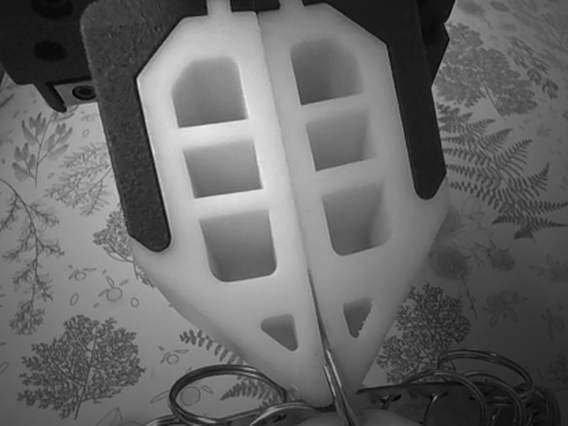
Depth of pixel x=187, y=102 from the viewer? roughly 8.7 cm
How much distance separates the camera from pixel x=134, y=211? roughly 8.3 cm
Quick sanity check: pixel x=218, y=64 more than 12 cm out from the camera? no
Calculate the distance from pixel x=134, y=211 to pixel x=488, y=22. roughly 59.2 cm
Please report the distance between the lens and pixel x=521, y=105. roughly 48.2 cm
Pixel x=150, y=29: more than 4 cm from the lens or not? yes
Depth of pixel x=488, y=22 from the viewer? roughly 57.7 cm
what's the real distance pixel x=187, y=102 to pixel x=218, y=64 roughly 0.8 cm
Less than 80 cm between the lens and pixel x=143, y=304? yes
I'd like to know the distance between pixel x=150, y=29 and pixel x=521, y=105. roughly 47.1 cm
